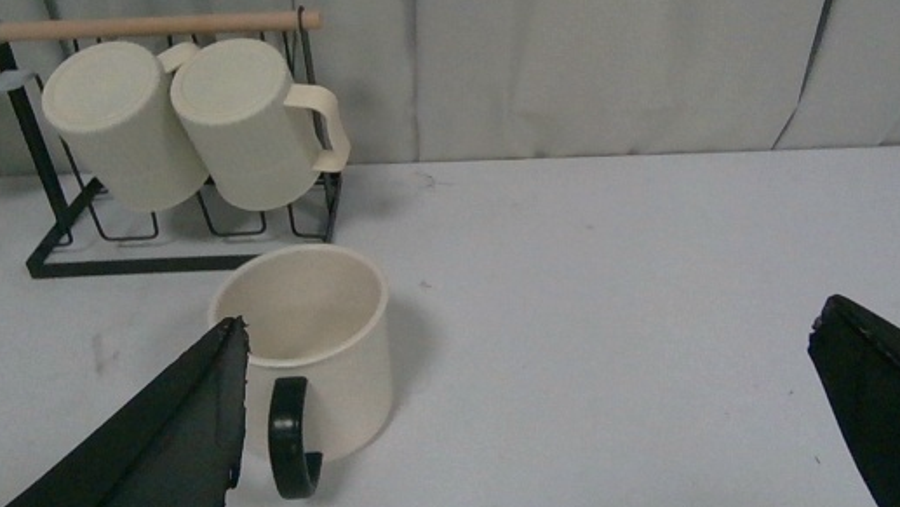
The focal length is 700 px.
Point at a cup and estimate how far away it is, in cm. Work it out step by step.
Location: (312, 300)
Edges: (281, 249), (344, 456)
Size in the image = √((344 - 281)² + (456 - 249)²) = 216 px
Physical size ≈ 12.0 cm
Depth = focal length × physical size / size in the image = 700 × 12.0 / 216 = 38.9 cm
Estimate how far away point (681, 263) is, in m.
0.519
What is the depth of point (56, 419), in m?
0.410
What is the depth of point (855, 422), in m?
0.091
